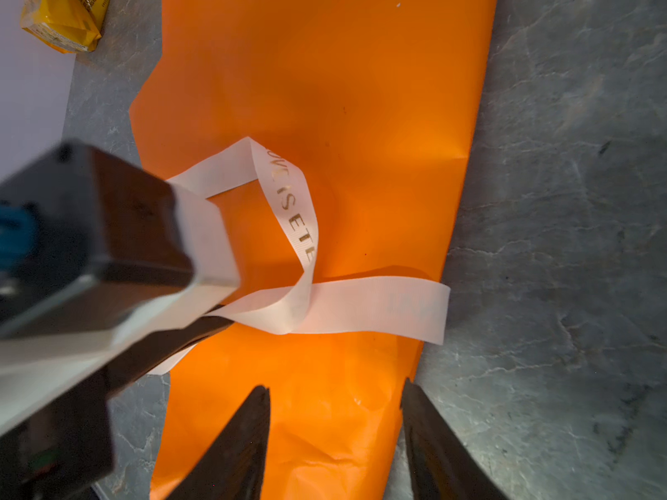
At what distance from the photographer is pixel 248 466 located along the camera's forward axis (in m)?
0.077

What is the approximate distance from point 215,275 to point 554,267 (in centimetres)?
14.3

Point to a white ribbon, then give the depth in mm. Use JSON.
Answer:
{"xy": [364, 303], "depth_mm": 144}

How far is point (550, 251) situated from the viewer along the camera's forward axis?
129 mm

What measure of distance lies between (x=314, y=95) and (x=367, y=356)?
0.136 m

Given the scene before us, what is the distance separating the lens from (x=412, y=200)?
13.7 cm

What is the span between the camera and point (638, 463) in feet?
0.366

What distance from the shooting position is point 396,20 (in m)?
0.132

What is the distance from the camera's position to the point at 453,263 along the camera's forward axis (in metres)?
0.151

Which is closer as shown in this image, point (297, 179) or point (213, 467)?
point (213, 467)

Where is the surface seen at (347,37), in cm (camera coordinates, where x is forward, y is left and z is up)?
(14.3, -0.8, 10.4)

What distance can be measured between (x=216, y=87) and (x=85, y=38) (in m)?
0.427

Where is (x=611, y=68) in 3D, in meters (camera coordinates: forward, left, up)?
(0.122, -0.124, 0.076)

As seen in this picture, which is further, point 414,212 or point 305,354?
point 305,354

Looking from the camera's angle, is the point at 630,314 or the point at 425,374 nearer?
the point at 630,314

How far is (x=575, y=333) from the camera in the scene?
123mm

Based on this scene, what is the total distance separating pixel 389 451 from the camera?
0.143 meters
